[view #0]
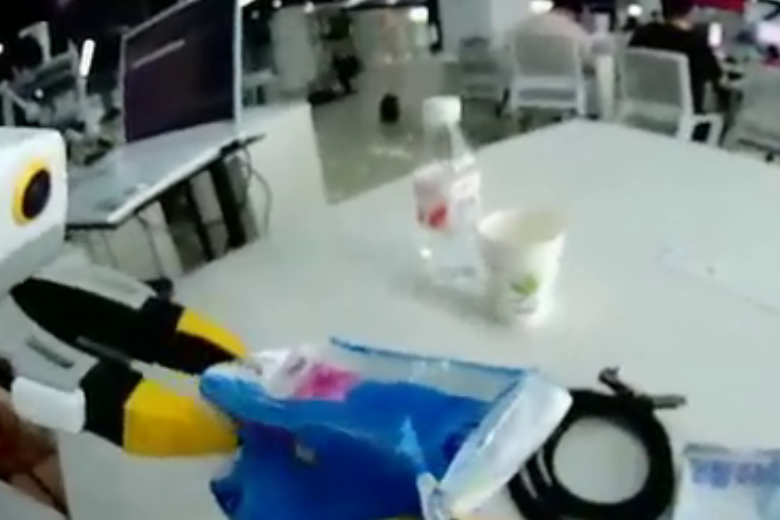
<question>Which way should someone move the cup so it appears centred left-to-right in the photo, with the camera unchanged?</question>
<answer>Left</answer>
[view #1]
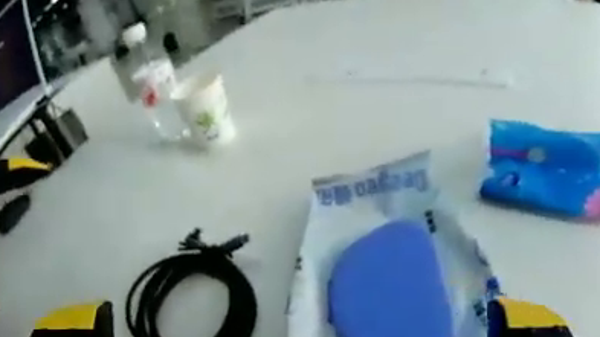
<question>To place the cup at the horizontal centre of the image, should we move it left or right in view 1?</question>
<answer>Right</answer>
